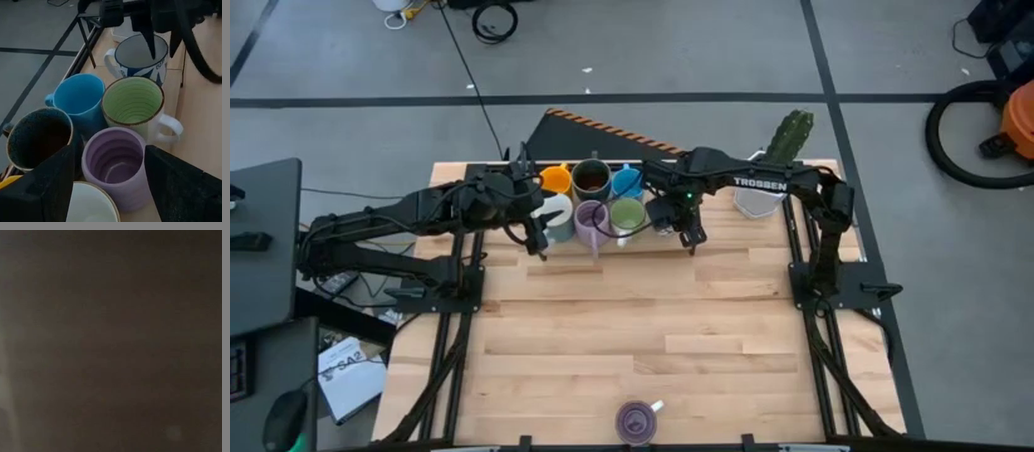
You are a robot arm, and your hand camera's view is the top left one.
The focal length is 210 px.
Laterally, the white mug at (x=92, y=211) lies away from the gripper tips by 1.2 centimeters left.
Only counting the approach direction, the white mug at (x=92, y=211) is forward of the fingertip plane by 8.0 centimeters.
